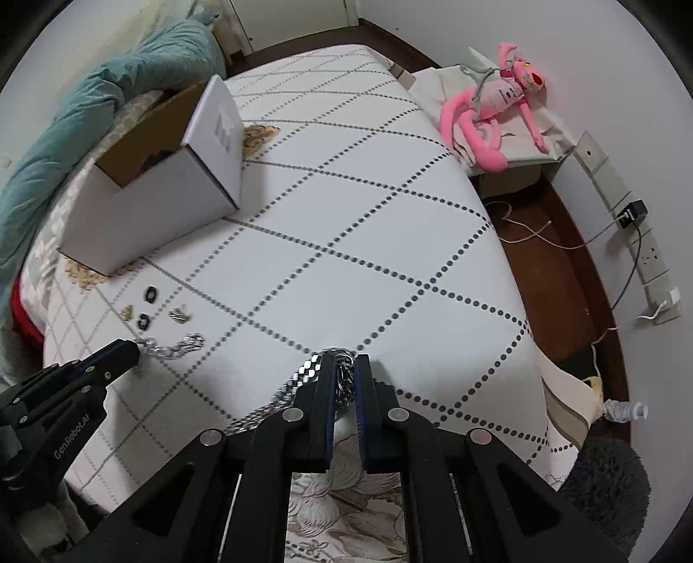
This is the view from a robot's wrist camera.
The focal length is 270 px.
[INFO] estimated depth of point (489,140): 46.9 cm.
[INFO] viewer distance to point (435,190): 16.0 cm.
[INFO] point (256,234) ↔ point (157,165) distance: 8.5 cm.
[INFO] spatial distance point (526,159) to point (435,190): 51.1 cm.
